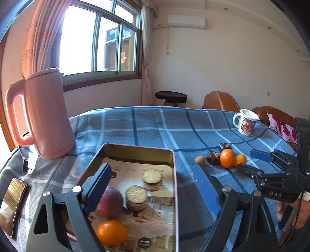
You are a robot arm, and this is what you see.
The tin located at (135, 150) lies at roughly 24 cm from the camera.
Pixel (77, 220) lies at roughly 4 cm from the camera.
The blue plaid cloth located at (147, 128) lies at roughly 38 cm from the camera.
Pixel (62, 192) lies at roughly 16 cm from the camera.
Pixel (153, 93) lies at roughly 260 cm from the camera.
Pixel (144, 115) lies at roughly 41 cm from the camera.
